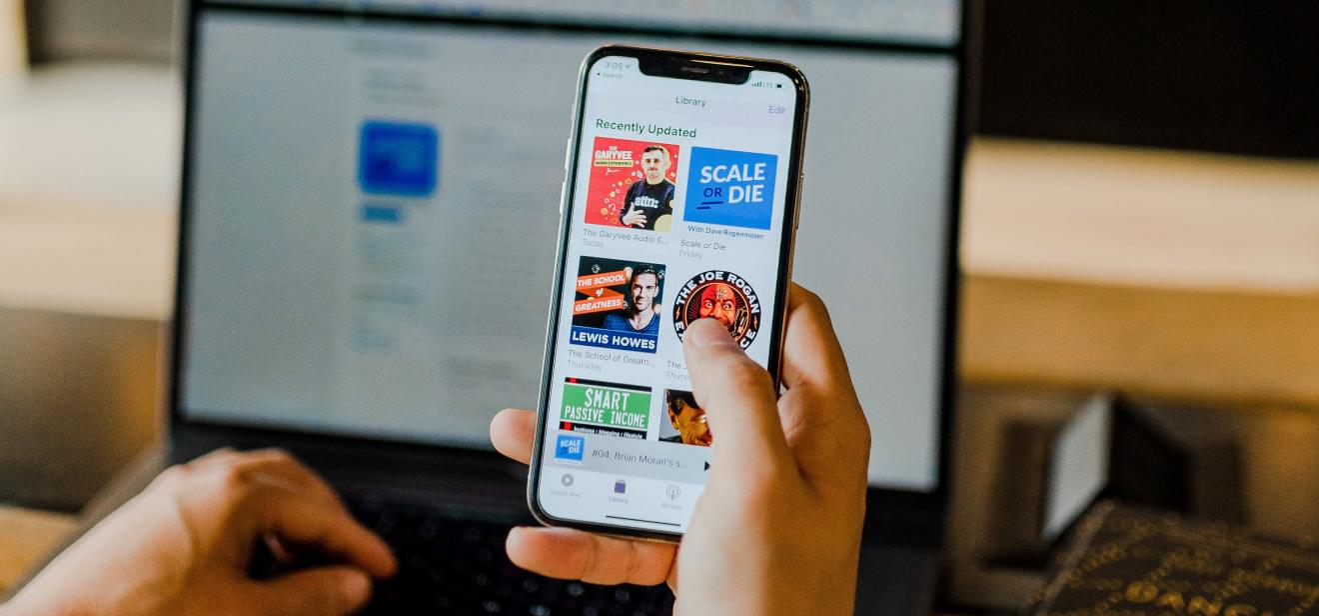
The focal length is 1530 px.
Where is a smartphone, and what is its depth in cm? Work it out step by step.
Position in the image: (659, 275)
Opposite edges: (599, 528), (713, 57)
Size in the image = sqrt((713 - 599)^2 + (528 - 57)^2) = 485 px
Real size ≈ 14.4 cm
Depth = focal length * real size / size in the image = 1530 * 14.4 / 485 = 45.4 cm
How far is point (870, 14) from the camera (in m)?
0.62
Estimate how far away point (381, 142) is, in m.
0.65
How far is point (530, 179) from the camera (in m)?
0.64
